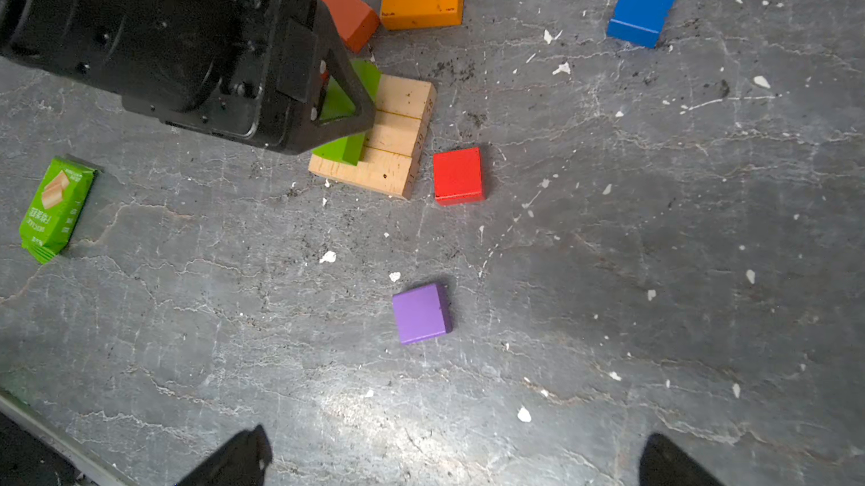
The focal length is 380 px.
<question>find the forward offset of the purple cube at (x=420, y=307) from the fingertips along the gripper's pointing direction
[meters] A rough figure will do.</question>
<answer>About 0.13 meters.</answer>
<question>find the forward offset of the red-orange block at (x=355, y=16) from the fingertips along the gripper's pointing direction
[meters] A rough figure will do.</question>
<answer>About 0.25 meters.</answer>
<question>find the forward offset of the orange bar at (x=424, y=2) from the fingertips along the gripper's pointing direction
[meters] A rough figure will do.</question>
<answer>About 0.25 meters.</answer>
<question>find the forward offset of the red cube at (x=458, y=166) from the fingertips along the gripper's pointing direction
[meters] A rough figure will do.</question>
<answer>About 0.17 meters.</answer>
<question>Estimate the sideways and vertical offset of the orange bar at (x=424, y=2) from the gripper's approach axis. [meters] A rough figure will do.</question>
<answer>It's 0.02 meters left and 0.10 meters up in the gripper's frame.</answer>
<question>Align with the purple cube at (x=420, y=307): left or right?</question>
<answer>The purple cube at (x=420, y=307)? left.</answer>
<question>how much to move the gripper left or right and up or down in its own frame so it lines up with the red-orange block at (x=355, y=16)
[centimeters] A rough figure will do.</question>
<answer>It's 7 centimeters left and 9 centimeters up.</answer>
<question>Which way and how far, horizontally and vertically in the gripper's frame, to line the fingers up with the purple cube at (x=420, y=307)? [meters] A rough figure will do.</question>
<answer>Shift 0.02 meters left and 0.06 meters down.</answer>
